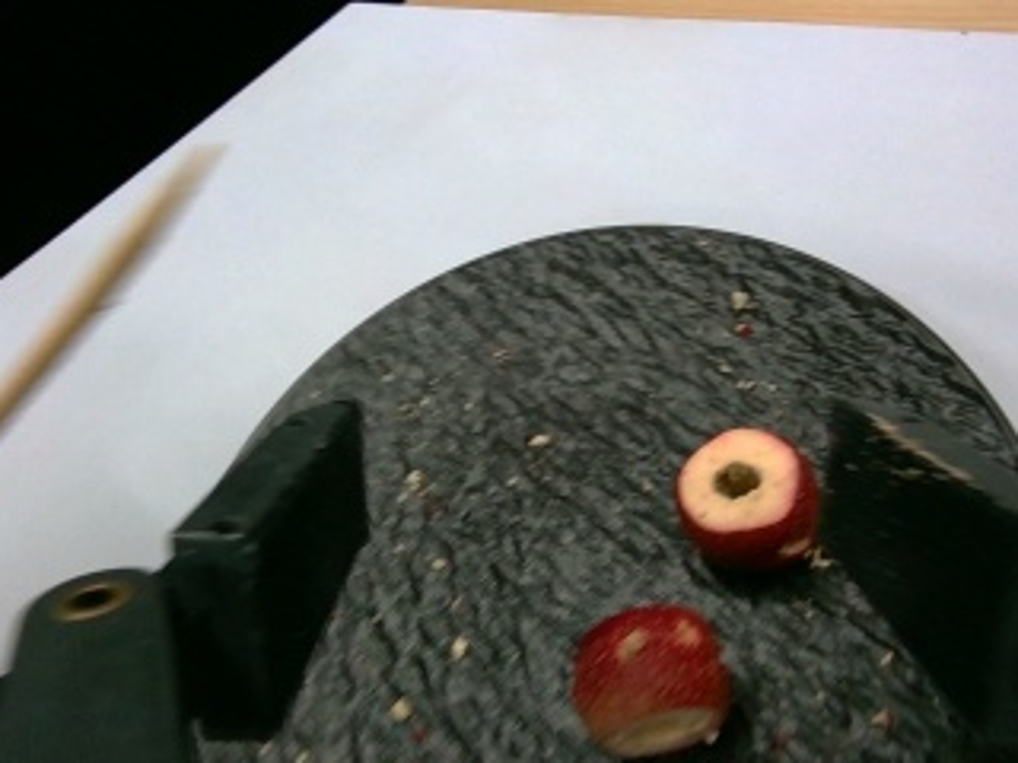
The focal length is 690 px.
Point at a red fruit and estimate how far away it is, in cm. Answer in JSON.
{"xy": [650, 675], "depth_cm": 12.4}
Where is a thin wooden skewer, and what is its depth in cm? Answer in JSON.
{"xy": [125, 249], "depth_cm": 37.4}
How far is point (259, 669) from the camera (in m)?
0.068
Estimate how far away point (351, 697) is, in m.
0.169
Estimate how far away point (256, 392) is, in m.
0.268
